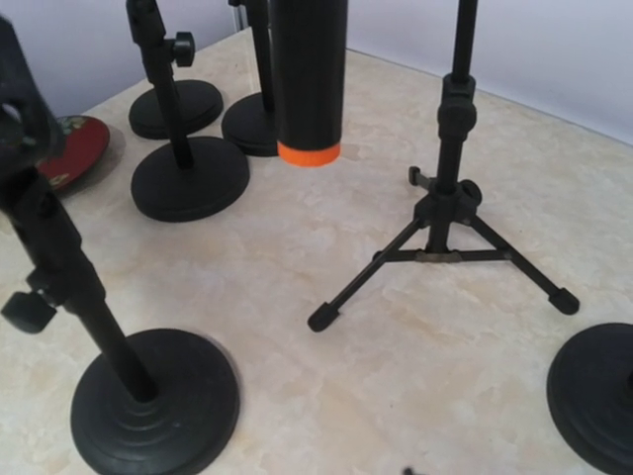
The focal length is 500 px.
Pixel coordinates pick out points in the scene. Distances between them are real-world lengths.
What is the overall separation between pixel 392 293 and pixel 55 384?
25.4 cm

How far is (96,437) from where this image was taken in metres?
0.287

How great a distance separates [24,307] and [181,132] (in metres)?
0.272

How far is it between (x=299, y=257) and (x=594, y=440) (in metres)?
0.249

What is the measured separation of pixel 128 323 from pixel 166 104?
0.181 m

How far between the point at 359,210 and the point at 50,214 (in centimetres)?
28.7

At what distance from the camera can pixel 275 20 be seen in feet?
0.672

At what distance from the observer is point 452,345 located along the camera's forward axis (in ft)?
1.096

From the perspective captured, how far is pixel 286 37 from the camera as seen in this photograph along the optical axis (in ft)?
0.675

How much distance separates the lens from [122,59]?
651 mm

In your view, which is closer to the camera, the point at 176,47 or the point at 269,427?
the point at 269,427

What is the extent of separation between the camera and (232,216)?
445 mm

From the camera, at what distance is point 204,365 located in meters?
0.321

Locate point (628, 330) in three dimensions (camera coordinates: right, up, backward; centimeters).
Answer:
(21.9, -6.4, -31.2)

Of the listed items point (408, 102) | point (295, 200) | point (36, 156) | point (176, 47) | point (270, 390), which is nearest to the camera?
point (36, 156)

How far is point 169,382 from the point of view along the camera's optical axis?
1.014 ft

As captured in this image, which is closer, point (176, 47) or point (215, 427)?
point (215, 427)

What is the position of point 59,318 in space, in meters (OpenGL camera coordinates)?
(-0.200, -0.064, -0.374)

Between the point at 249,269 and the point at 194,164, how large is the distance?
5.33 inches

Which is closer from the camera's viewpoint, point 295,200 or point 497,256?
point 497,256

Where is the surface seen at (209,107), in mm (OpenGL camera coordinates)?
(-116, 148, -556)

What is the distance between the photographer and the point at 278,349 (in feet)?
1.123

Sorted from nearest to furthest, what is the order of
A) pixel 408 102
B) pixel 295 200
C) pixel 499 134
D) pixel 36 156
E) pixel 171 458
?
1. pixel 36 156
2. pixel 171 458
3. pixel 295 200
4. pixel 499 134
5. pixel 408 102
